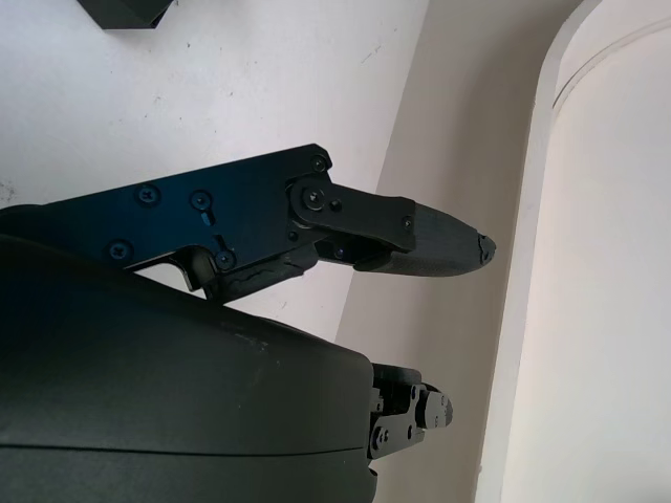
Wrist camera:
<question>please estimate depth for the surface at (639, 406)</question>
<answer>About 72.9 cm from the camera.</answer>
<question>What's the z-distance of the surface at (588, 410) from the camera?</question>
<answer>Its depth is about 75.2 cm.</answer>
<question>distance camera the surface at (440, 478)</question>
<answer>76.4 cm.</answer>
<question>Of the surface at (550, 376) and the surface at (148, 105), which sits deeper in the scene?</question>
<answer>It would be the surface at (550, 376).</answer>
<question>Depth estimate for the surface at (485, 454), please.</question>
<answer>Depth: 61.4 cm.</answer>
